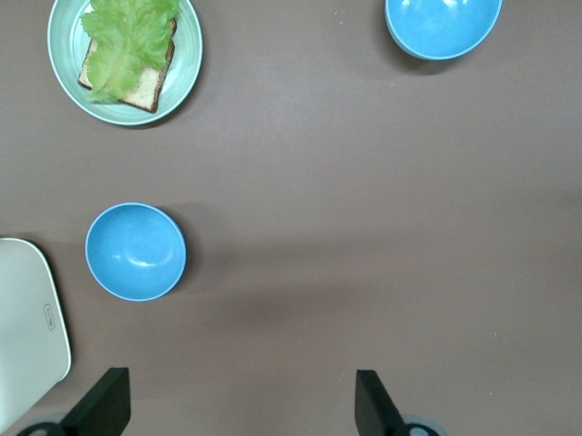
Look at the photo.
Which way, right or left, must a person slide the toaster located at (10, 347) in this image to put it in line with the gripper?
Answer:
Right.
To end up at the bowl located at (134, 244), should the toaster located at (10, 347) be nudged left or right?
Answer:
Right.
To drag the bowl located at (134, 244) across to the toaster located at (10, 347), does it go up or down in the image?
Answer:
Down.
